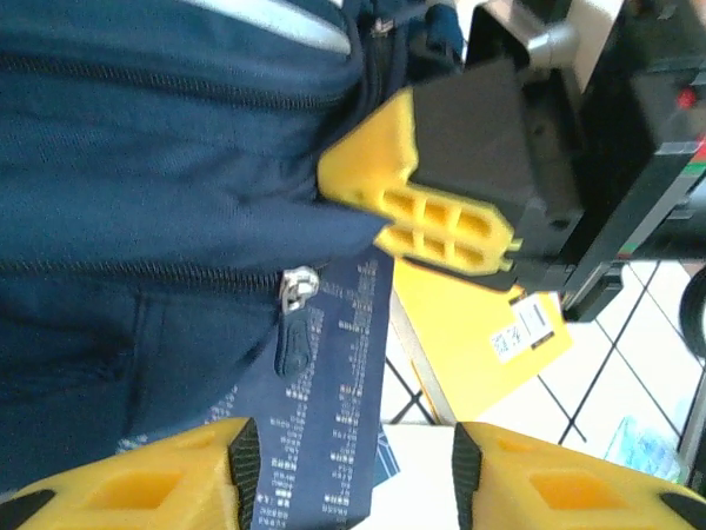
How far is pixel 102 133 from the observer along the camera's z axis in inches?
5.05

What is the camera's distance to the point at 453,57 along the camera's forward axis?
0.832 feet

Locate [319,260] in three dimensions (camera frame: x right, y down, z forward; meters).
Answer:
(-0.010, -0.001, 0.143)

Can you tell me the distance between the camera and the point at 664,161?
0.10 metres

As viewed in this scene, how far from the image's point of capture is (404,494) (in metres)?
0.24

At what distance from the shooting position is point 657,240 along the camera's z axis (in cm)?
13.6

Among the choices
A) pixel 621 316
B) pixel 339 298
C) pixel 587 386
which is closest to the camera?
pixel 339 298

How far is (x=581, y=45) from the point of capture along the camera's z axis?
17.5cm

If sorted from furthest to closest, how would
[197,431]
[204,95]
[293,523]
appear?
1. [293,523]
2. [204,95]
3. [197,431]

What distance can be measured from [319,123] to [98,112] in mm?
69

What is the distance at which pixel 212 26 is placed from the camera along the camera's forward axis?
143 mm

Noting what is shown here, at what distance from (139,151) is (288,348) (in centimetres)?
7.3

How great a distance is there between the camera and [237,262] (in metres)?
0.13

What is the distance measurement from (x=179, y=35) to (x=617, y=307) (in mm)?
425

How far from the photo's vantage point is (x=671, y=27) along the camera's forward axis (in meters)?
0.11

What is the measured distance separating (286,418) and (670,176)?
0.17 meters

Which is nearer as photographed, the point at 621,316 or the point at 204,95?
the point at 204,95

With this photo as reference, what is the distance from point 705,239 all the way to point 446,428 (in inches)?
6.93

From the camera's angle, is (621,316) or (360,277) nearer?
(360,277)

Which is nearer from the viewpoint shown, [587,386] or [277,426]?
[277,426]

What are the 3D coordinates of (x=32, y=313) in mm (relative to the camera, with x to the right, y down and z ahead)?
(-87, 13, 125)

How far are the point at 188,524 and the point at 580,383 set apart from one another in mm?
368

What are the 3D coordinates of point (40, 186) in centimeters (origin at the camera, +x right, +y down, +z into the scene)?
(-7.1, -1.8, 10.5)
